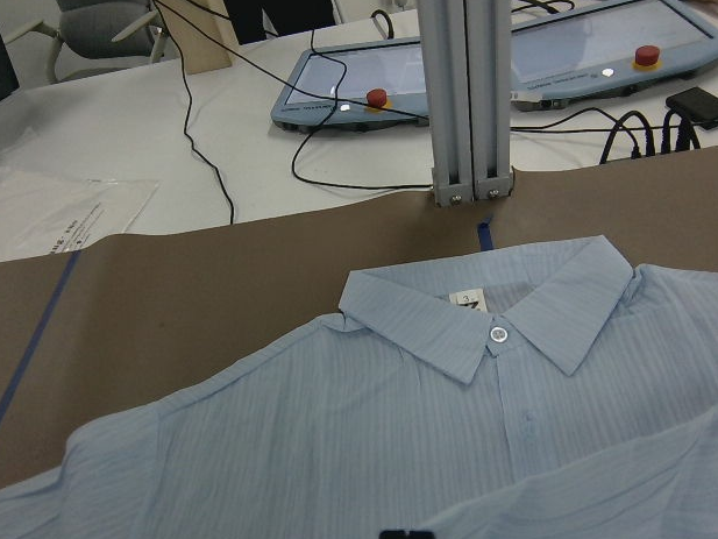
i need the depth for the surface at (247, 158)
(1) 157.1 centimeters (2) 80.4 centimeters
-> 2
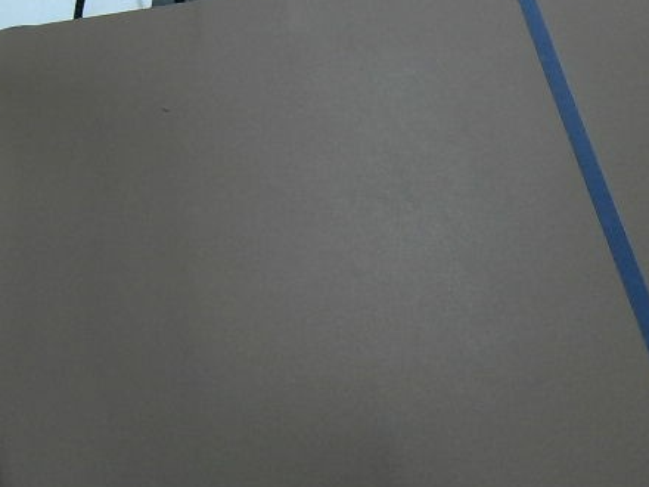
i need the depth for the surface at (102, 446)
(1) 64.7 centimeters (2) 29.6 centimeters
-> 2
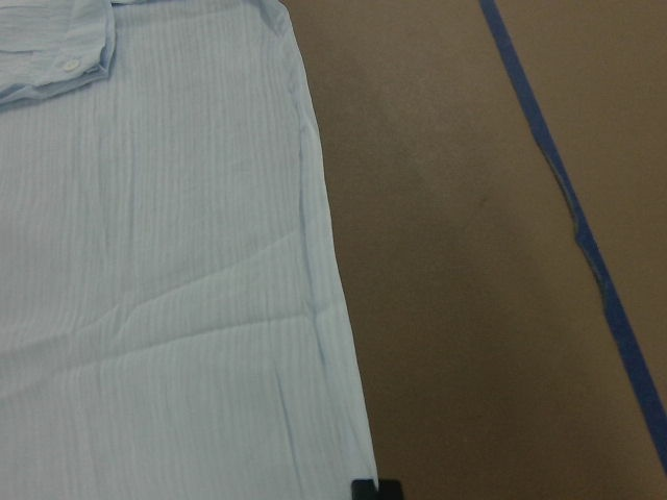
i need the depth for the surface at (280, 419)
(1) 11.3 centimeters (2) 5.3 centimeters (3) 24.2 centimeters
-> 3
